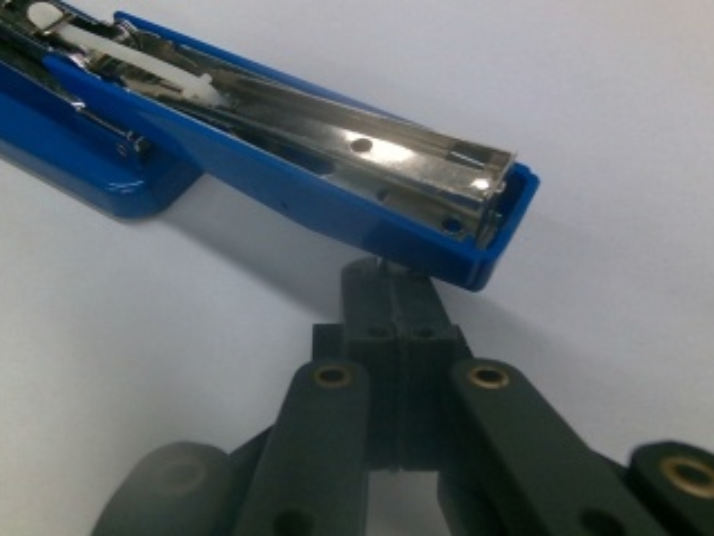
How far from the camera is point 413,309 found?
84 mm

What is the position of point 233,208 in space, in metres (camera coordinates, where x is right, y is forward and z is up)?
(-0.034, 0.131, 0.016)

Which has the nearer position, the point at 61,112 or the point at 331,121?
the point at 331,121

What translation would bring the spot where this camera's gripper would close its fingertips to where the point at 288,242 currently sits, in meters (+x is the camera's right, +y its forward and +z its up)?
(-0.022, 0.014, 0.013)

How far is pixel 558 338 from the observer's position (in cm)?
11.7

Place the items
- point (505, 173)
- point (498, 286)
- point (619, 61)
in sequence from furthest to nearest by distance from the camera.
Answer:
1. point (619, 61)
2. point (498, 286)
3. point (505, 173)

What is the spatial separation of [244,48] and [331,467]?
0.516ft

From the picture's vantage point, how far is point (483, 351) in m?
0.114

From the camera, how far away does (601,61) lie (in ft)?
0.576

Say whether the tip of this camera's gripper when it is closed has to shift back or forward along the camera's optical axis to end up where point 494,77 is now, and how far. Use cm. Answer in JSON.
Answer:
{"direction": "forward", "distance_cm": 5.5}

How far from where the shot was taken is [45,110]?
5.05 inches

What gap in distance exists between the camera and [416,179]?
3.52 inches

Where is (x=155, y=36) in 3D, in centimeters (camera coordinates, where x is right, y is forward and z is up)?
(-5.0, 11.8, 5.8)

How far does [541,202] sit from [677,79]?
0.083 meters

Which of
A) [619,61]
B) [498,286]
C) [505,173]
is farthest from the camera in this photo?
[619,61]

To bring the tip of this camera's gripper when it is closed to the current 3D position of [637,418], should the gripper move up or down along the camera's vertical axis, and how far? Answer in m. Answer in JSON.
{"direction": "down", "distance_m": 0.027}

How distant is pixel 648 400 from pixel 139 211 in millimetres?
130

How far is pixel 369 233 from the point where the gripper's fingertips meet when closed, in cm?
2.6

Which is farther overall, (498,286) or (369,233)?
(498,286)

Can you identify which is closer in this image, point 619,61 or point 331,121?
point 331,121

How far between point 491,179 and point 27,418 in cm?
10.6

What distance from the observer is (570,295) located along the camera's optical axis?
0.405ft

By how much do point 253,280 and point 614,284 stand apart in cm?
9.2

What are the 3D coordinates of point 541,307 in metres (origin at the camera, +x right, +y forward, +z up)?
(0.045, 0.121, -0.010)

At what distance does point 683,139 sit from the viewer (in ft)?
0.512

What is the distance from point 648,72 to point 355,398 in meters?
0.173

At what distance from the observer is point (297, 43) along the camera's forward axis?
171mm
